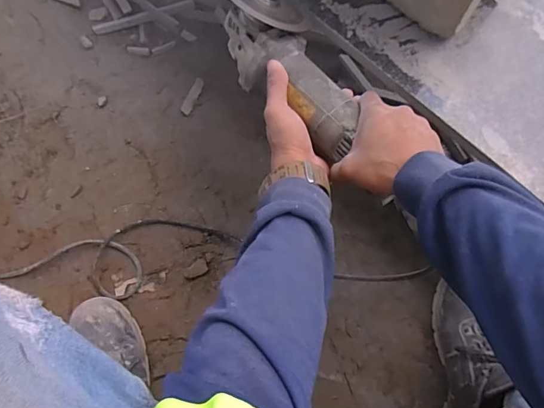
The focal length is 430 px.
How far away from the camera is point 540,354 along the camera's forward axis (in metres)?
0.257

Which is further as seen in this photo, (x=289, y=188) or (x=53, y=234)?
(x=53, y=234)

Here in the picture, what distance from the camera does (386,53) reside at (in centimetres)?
47.6

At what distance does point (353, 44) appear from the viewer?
1.573 feet

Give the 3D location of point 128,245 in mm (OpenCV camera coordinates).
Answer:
(-227, 67, 682)

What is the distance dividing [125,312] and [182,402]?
0.430m

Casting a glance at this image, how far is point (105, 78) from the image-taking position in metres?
0.751

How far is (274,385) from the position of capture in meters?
0.271

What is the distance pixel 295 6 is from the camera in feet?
1.580

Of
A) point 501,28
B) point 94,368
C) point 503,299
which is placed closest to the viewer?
point 94,368

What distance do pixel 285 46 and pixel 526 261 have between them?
0.990 feet

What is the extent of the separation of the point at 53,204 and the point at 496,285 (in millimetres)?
651

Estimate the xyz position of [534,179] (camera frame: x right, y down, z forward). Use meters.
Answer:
(0.267, -0.024, 0.440)

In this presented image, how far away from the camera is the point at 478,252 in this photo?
0.302 m

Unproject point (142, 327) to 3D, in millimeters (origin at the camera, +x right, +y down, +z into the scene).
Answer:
(-197, 189, 646)

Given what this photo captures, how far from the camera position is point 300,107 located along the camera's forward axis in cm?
44.5

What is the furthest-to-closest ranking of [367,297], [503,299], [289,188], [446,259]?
[367,297], [289,188], [446,259], [503,299]

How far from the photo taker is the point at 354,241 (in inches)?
26.79

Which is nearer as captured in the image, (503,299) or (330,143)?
(503,299)

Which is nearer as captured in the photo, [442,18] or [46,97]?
[442,18]

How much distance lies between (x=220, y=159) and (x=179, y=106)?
116mm

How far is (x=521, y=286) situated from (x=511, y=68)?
0.988 ft

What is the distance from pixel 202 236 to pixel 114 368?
430 mm
